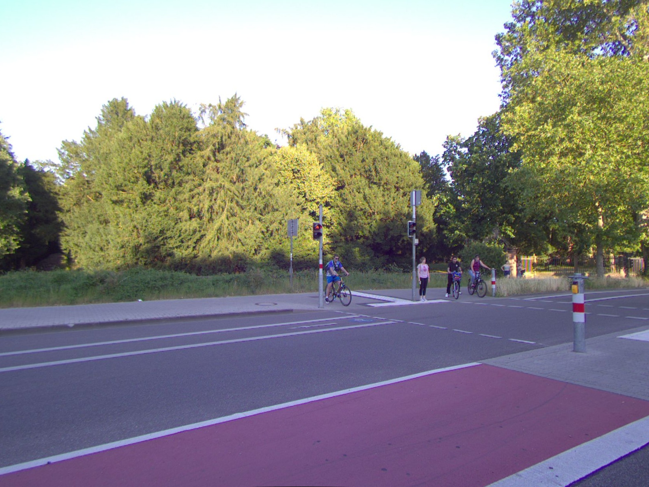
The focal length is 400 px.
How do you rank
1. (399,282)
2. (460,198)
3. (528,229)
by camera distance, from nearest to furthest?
(399,282), (460,198), (528,229)

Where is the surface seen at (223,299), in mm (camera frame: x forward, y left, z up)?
(14532, 3742, -1971)

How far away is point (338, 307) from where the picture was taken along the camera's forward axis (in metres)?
13.3

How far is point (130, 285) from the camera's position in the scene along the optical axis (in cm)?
1496

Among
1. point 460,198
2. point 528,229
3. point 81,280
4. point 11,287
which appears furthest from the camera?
point 528,229

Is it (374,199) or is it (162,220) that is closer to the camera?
(162,220)

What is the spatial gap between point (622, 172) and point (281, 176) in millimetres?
26045

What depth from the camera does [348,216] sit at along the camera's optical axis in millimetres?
39787

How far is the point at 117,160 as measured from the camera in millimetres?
30541

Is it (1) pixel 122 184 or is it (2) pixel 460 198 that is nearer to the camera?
(1) pixel 122 184

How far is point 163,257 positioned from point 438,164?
42.9 metres

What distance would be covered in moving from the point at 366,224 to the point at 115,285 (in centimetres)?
2672

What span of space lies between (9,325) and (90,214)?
32.3m

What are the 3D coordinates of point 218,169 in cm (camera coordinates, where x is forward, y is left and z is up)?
(3561, 957, 642)

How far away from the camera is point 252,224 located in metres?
34.5

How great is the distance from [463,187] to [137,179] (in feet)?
117

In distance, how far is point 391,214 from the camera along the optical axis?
132 feet

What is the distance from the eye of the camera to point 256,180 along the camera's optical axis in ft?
114

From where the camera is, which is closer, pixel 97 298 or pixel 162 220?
pixel 97 298

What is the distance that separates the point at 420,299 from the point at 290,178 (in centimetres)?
2663

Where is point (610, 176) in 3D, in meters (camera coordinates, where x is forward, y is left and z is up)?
(26.79, -18.33, 4.14)

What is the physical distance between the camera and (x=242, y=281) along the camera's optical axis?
58.6ft

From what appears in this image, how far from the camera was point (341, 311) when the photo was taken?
12.1 m
